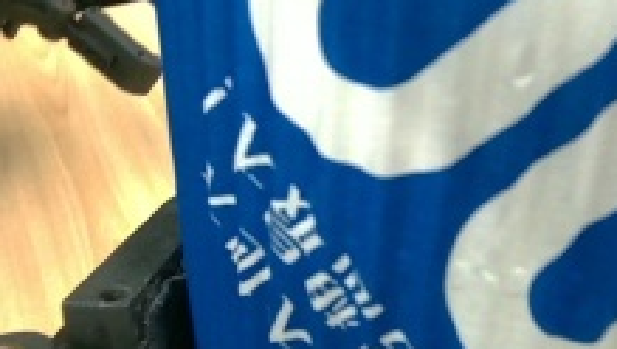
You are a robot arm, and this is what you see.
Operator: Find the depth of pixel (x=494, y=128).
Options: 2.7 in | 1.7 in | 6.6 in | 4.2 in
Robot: 1.7 in
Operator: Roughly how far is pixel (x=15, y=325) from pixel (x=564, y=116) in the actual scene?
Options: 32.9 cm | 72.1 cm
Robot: 32.9 cm
